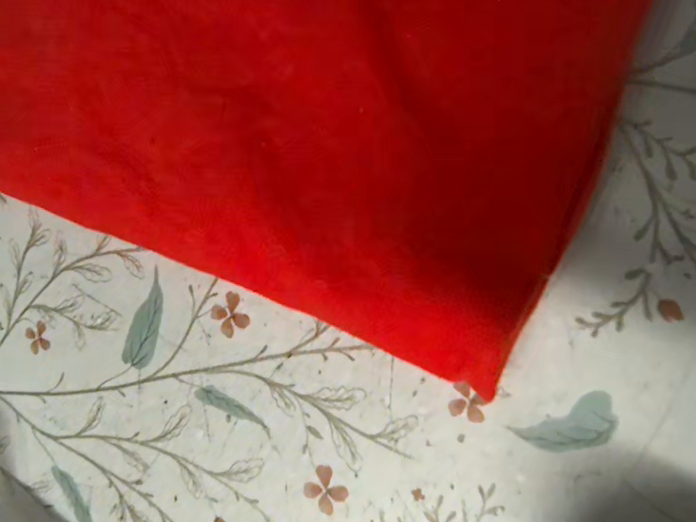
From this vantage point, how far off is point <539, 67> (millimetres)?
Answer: 168
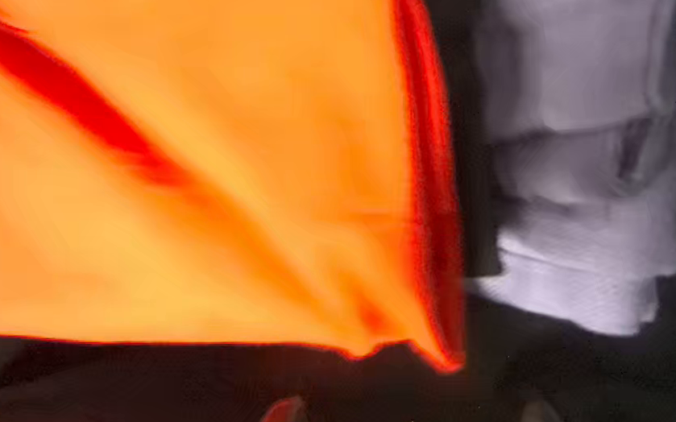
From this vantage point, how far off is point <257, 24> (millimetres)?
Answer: 137
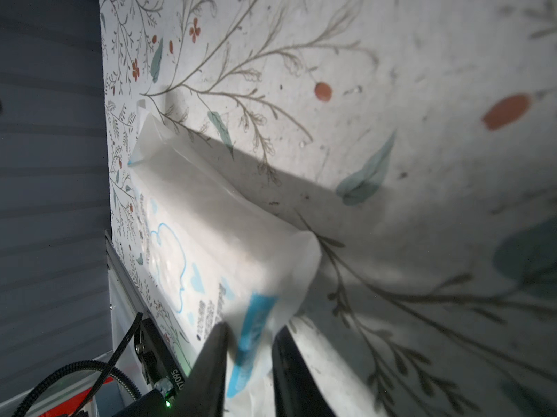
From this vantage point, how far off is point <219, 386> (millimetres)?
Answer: 73
